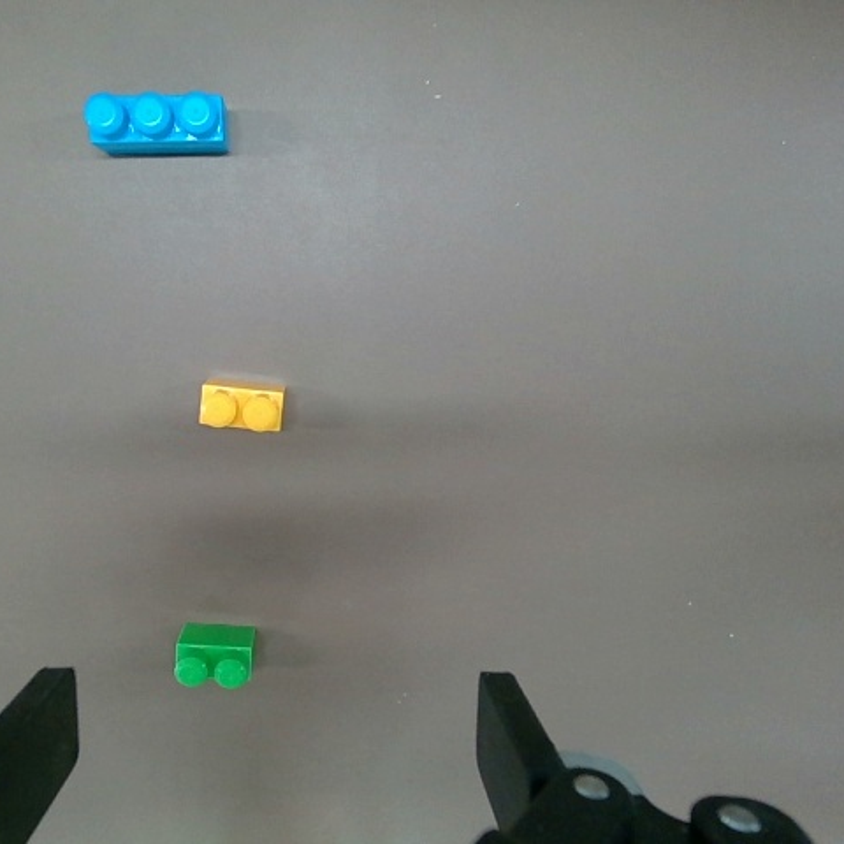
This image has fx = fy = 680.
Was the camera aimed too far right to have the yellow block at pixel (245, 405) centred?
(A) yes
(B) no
A
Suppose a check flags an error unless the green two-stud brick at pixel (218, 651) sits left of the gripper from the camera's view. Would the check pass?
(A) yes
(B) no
A
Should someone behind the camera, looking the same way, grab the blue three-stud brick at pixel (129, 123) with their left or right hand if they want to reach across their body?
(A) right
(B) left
A
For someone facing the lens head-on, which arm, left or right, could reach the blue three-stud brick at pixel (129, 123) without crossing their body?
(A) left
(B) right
B
